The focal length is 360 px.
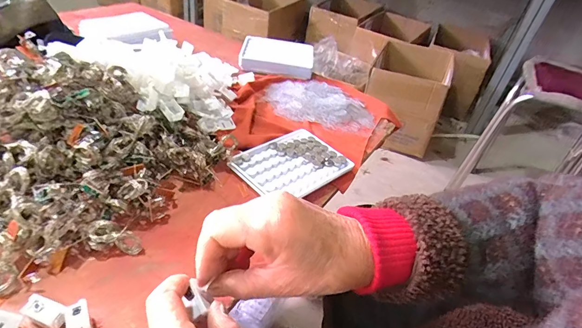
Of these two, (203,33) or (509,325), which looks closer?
(509,325)

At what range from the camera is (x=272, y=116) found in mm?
532

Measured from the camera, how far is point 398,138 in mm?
1418

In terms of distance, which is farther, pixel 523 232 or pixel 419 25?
pixel 419 25

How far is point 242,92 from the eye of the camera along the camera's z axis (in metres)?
0.555

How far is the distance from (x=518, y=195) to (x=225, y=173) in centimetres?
29.5

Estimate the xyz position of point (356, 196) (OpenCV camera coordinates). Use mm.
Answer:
(225, 111, 1236)

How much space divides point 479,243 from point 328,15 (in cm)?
173.7

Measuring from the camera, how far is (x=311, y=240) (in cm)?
23.2

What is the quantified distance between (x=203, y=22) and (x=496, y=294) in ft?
7.575

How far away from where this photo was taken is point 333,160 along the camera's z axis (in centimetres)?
45.1

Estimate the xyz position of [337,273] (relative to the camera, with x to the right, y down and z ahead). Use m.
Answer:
(0.031, 0.073, 0.240)

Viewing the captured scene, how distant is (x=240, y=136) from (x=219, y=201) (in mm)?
120

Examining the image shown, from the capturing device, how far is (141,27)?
66.0 cm

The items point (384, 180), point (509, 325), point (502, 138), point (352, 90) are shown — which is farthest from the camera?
point (502, 138)

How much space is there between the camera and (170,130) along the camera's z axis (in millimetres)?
429

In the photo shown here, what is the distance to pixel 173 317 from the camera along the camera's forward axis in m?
0.196

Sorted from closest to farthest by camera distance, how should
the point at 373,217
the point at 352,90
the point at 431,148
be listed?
1. the point at 373,217
2. the point at 352,90
3. the point at 431,148

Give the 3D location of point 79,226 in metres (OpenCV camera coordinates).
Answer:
(-0.183, 0.054, 0.310)

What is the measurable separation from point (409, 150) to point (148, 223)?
128.3cm

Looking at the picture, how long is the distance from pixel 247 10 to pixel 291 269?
176.0 cm

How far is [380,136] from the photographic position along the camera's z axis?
553mm

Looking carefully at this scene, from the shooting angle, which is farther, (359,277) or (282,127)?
(282,127)
